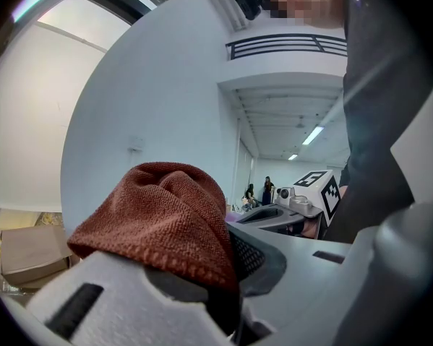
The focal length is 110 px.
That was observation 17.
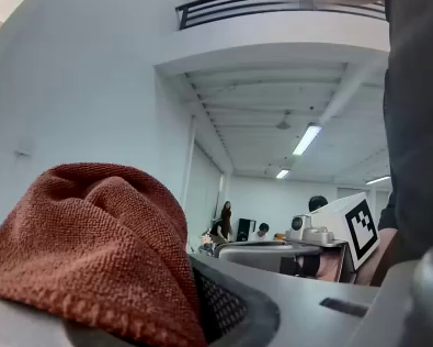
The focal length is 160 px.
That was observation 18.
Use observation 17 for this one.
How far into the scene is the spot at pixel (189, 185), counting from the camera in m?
0.08 m.
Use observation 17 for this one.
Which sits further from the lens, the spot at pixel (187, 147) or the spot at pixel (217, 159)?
The spot at pixel (217, 159).
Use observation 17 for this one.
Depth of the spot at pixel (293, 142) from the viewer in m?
3.08 m.
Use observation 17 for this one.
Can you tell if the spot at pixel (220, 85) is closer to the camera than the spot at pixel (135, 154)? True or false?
False.
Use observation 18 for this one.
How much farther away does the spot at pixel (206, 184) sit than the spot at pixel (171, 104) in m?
1.88 m.
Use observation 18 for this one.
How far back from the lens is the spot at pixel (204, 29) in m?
1.25 m.
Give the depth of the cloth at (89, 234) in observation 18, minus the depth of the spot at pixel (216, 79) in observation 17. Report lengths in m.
-1.15 m.
